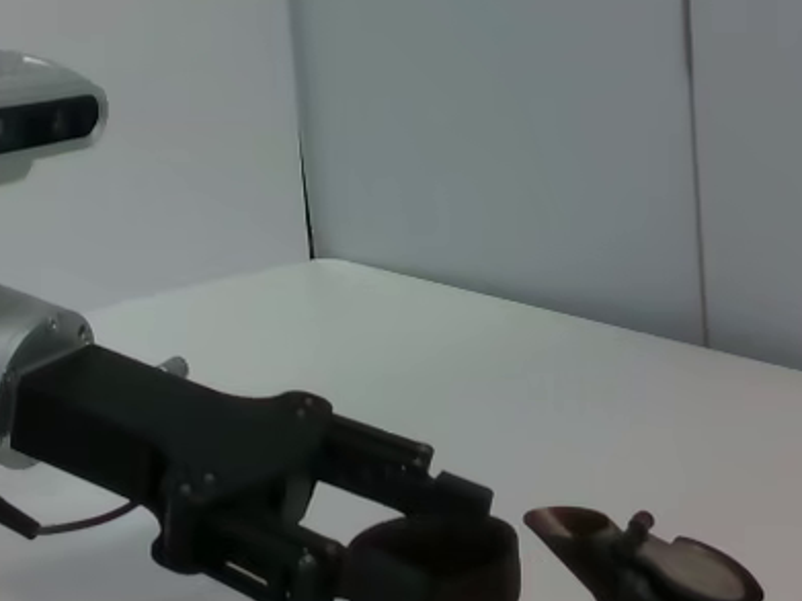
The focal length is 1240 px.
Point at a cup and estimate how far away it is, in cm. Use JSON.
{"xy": [435, 585], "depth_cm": 33.1}
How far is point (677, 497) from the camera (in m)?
0.51
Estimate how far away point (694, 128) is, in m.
0.69
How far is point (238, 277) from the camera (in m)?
0.99
